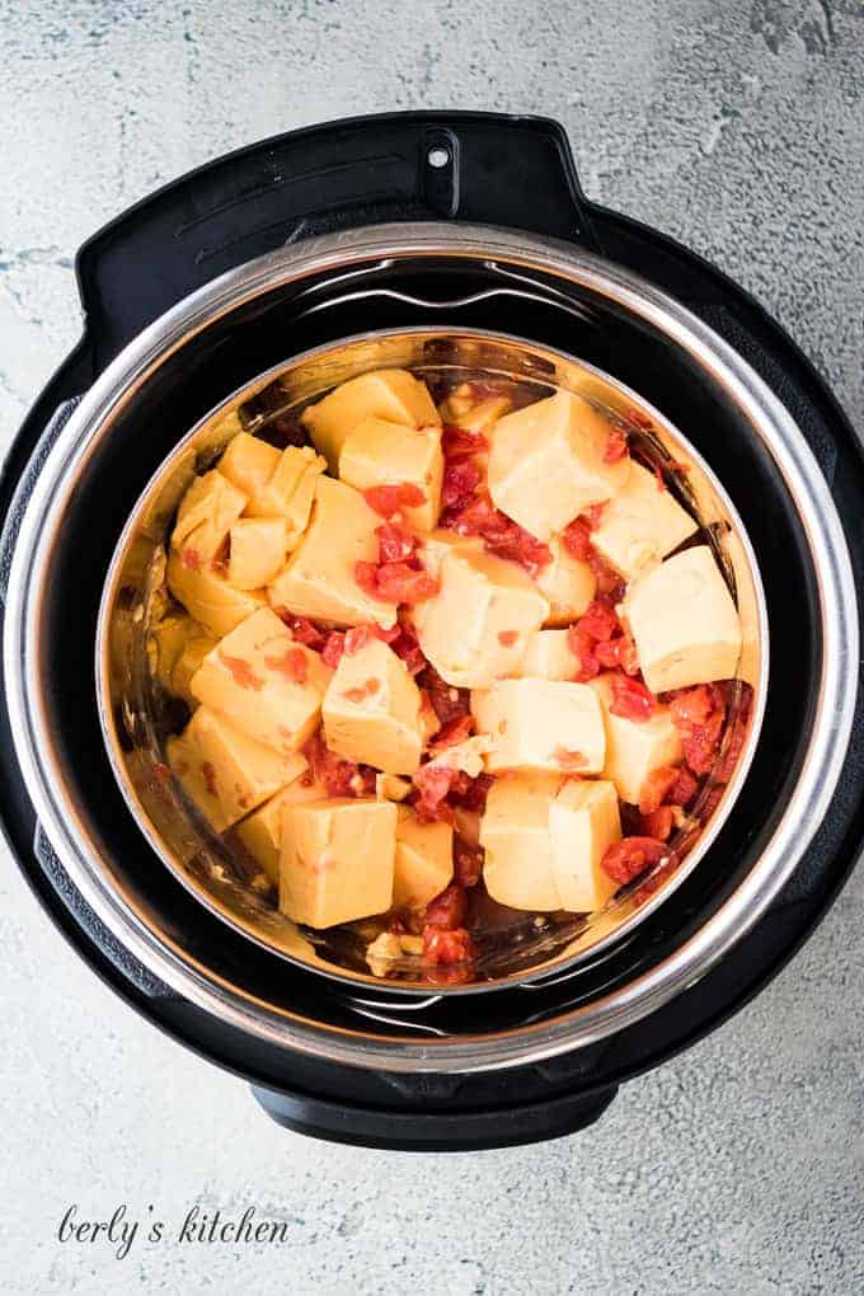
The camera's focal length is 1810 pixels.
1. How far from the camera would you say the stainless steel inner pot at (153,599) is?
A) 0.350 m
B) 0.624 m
B) 0.624 m
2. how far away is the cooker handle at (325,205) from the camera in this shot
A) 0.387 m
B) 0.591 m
B) 0.591 m
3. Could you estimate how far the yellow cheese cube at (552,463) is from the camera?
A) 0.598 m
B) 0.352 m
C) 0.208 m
A) 0.598 m
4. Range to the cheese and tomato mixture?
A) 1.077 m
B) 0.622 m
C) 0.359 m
B) 0.622 m
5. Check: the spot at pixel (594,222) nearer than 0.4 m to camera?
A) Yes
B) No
B) No
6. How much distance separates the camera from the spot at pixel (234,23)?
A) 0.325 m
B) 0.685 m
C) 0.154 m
B) 0.685 m
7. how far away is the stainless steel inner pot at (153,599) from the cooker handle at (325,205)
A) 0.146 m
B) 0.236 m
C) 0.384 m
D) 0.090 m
A) 0.146 m
